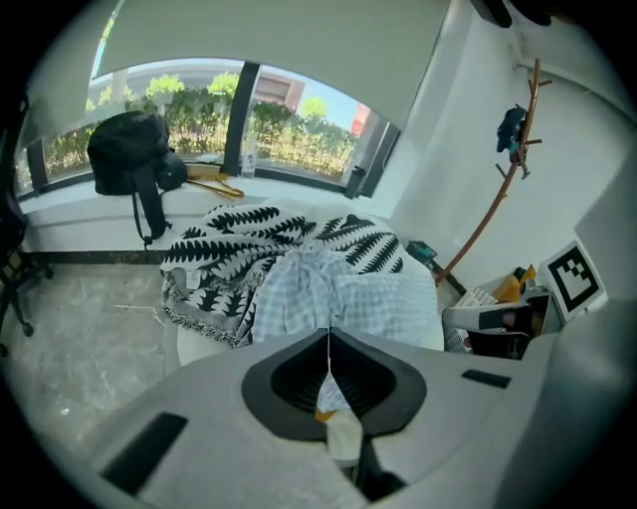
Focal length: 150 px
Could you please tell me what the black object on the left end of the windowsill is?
A black backpack

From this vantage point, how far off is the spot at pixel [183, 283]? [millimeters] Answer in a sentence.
Along the camera's viewing axis, the spot at pixel [183, 283] is 245 millimeters out.

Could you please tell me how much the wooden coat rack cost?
I can't tell its price from the photo.

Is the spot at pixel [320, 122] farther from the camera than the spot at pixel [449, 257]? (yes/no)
No

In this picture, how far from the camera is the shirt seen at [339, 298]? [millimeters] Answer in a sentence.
The camera is separated from the shirt seen at [339, 298] by 317 millimeters.

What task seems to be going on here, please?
The gripper seems to be handling the pale checked cloth in front of it.

